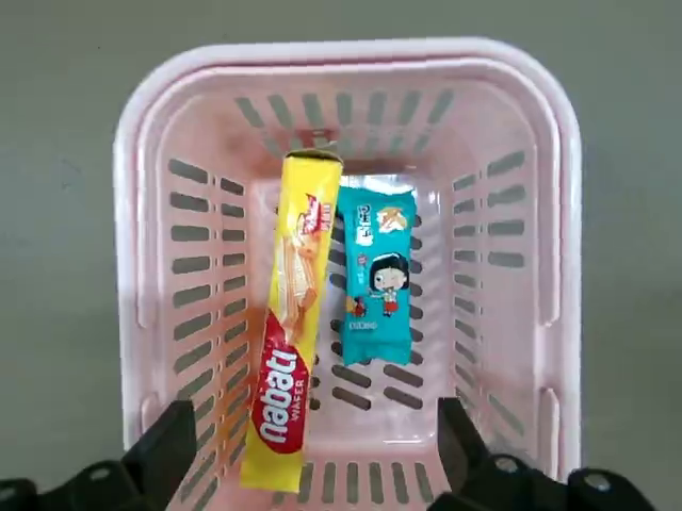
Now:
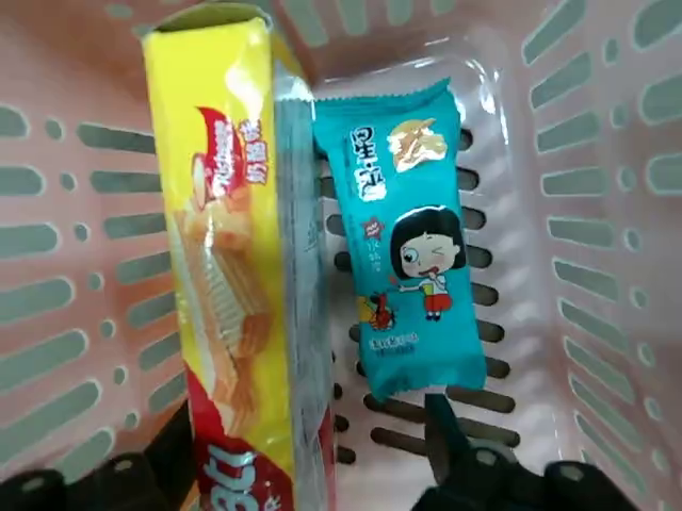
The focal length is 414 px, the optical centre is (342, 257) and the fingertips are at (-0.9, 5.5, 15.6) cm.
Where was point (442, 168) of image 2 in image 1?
[403, 235]
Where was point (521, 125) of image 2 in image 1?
[447, 221]
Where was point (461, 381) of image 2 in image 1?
[396, 357]
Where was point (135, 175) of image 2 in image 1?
[235, 207]
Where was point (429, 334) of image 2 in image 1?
[383, 324]
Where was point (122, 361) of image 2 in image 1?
[219, 307]
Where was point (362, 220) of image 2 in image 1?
[357, 254]
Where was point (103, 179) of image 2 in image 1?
[224, 208]
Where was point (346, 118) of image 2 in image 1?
[357, 199]
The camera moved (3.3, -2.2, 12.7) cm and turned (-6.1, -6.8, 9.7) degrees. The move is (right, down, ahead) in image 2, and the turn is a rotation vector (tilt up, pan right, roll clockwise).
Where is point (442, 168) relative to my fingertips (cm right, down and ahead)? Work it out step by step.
Match in image 1: (403, 235)
Lens distortion: small
Corrected for the turn = (403, 235) rotated by (6.1, 6.8, -9.7) degrees = (447, 175)
Parallax in y = 175 − 168 = 7 px, too small to triangulate
Depth by eye ≈ 15.4 cm
Right of the camera = (x − centre x) × depth ÷ focal length = (442 − 342) × 15.4 ÷ 414 = 3.7 cm
Down from the camera = (y − centre y) × depth ÷ focal length = (168 − 257) × 15.4 ÷ 414 = -3.3 cm
From the fingertips = (right, down, depth) − fingertips = (3.7, -3.3, 15.4) − (-0.9, 5.5, 15.6) = (4.6, -8.8, -0.2) cm
Would closing now pinch that exact spot? no
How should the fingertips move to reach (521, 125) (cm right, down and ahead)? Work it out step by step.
Match in image 1: (447, 221)
Lens distortion: small, but the shift is too small to rely on once the turn is undone
Depth by eye ≈ 16.9 cm
Right of the camera = (x − centre x) × depth ÷ focal length = (521 − 342) × 16.9 ÷ 414 = 7.3 cm
Down from the camera = (y − centre y) × depth ÷ focal length = (125 − 257) × 16.9 ÷ 414 = -5.4 cm
From the fingertips = (right, down, depth) − fingertips = (7.3, -5.4, 16.9) − (-0.9, 5.5, 15.6) = (8.2, -10.9, 1.3) cm
Would closing now pinch that exact spot? no
